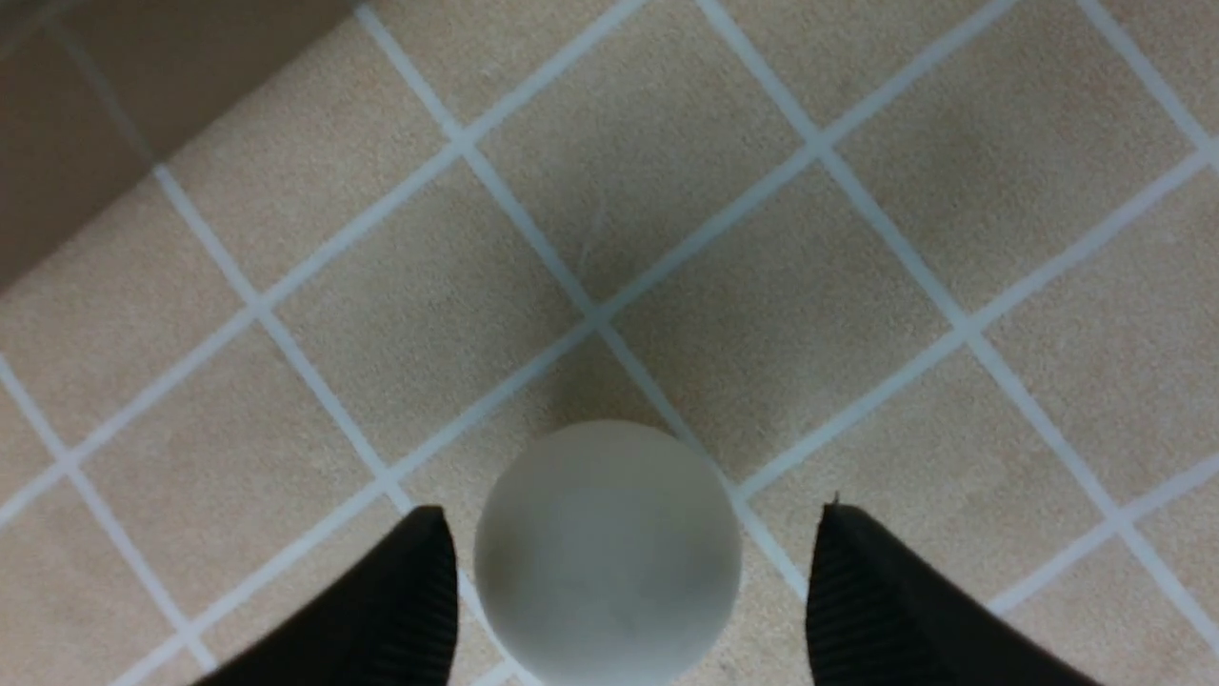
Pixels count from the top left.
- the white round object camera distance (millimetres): 111
